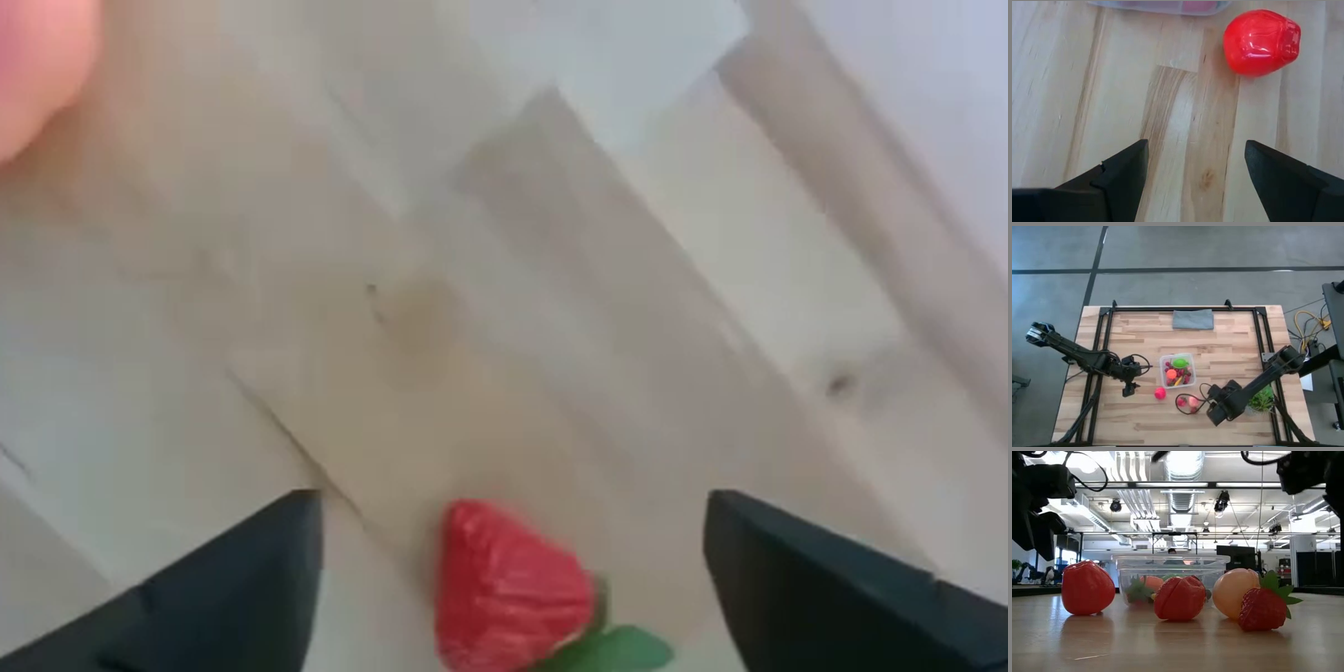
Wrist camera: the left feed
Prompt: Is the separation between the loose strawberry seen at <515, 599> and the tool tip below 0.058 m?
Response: Yep

